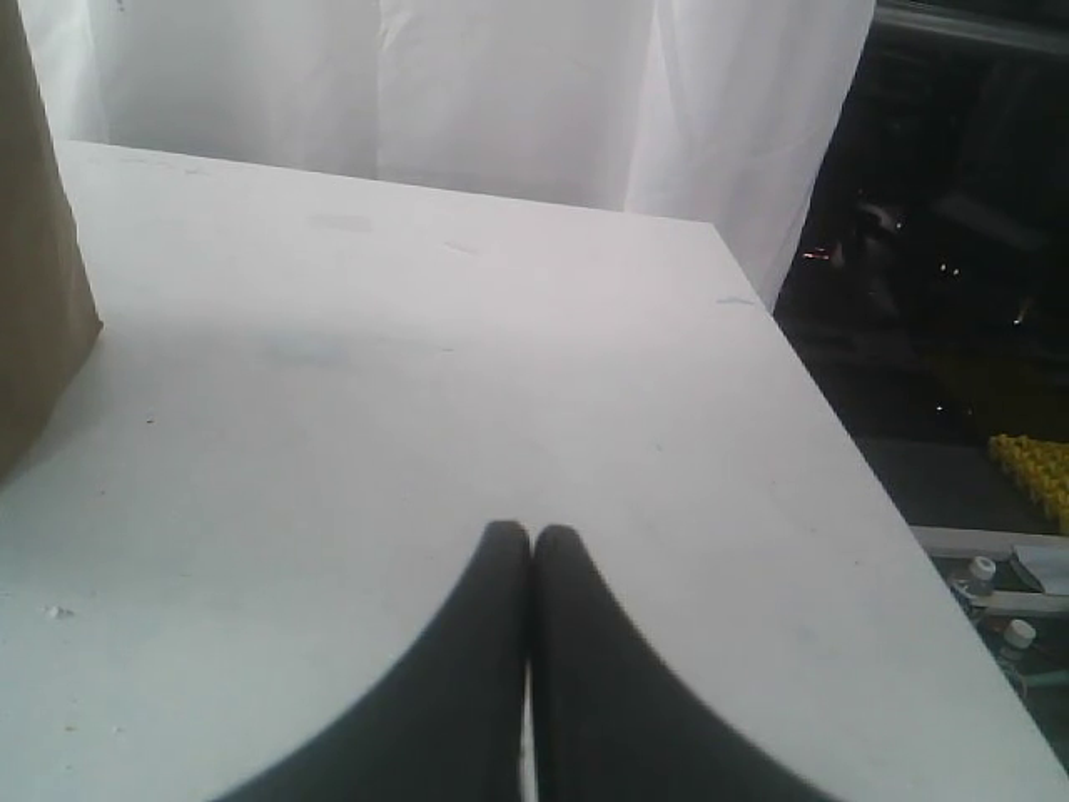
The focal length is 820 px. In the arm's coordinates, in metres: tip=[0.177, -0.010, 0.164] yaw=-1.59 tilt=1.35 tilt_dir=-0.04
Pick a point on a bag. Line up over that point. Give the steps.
Bag: at (50, 324)
Where the gripper would land: below the picture
Error right in the picture ≈ -0.214 m
Error up in the picture ≈ 0.264 m
Picture right, in the arm's axes = (cos(yaw), sin(yaw)) = (cos(-1.59), sin(-1.59)) = (-0.019, -1.000)
Picture up, in the arm's axes = (-sin(yaw), cos(yaw)) = (1.000, -0.019)
Move = error right × picture right + error up × picture up = -0.214 × (-0.019, -1.000) + 0.264 × (1.000, -0.019) = (0.268, 0.209) m
Goal = tip + move = (0.177, -0.010) + (0.268, 0.209) = (0.445, 0.199) m
Length of the move = √(0.268² + 0.209²) = 0.340 m
Lined up before the move (within 0.02 m)? 0.340 ≥ 0.02, so no
